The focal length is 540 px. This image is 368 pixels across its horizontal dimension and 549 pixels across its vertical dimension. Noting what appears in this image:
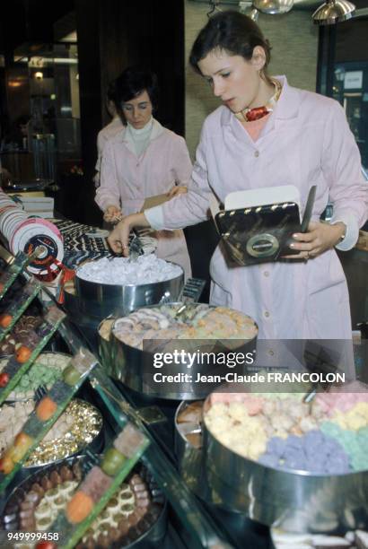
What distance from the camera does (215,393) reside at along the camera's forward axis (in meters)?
1.17

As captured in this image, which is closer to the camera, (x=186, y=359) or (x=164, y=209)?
(x=186, y=359)

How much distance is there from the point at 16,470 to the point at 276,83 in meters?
1.70

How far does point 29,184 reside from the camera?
5.69m

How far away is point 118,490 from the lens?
1.31 metres

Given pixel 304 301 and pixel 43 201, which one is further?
pixel 43 201

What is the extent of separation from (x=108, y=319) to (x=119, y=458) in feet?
2.63

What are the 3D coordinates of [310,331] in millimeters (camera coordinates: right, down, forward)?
(517, 233, 2219)

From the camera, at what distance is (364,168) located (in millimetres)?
7016

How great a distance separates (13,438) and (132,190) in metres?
2.66

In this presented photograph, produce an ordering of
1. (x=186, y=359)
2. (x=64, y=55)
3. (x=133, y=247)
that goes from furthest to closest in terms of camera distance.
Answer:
1. (x=64, y=55)
2. (x=133, y=247)
3. (x=186, y=359)

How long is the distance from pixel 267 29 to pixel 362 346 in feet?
17.3

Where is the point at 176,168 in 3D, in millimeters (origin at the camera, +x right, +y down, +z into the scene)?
(-56, -780, 3975)

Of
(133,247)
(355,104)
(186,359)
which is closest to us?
(186,359)

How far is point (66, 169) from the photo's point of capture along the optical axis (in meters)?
10.9

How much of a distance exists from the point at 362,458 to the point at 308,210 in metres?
0.75

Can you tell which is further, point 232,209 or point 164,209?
point 164,209

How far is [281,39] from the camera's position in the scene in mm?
7168

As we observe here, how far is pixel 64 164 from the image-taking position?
11023 millimetres

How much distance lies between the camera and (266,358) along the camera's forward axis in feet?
6.11

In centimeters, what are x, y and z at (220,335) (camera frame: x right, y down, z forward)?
(10, 16, 145)

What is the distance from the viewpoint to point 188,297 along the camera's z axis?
6.31 feet

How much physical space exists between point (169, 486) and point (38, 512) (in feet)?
1.53
